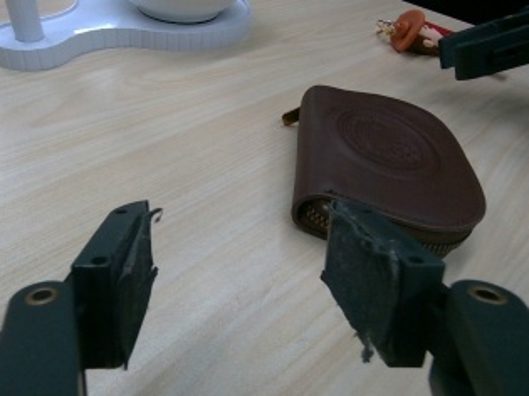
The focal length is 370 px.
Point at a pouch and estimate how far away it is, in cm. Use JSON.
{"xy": [383, 163], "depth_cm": 17.5}
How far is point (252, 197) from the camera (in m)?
0.188
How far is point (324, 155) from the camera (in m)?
0.177
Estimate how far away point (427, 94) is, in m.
0.296
